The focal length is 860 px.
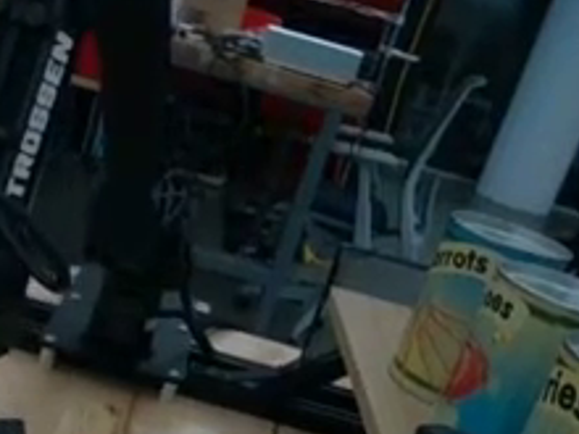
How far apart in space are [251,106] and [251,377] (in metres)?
2.621

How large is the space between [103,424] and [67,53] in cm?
33.7

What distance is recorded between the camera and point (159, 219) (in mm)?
671

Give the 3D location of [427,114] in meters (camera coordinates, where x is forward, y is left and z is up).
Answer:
(5.044, -0.746, 0.560)

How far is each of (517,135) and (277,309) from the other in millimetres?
2272

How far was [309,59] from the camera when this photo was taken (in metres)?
2.927

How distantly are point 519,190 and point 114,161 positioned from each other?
15.229 ft

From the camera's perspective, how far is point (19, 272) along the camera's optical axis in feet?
1.395

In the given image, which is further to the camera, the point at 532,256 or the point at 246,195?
the point at 246,195

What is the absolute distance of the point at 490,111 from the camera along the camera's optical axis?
5089 mm

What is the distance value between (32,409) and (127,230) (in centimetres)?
16.5

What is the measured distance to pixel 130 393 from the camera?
746mm

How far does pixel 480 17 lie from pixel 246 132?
7.022 feet

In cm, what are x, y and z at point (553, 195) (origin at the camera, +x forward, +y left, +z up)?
(510.2, -145.7, 10.0)

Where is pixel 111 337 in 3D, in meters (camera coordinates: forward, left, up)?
(0.742, 0.159, -0.107)

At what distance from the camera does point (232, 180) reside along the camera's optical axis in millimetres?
3439

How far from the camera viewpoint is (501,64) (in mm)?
5052

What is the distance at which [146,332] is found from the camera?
0.761 m

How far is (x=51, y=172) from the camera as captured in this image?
503mm
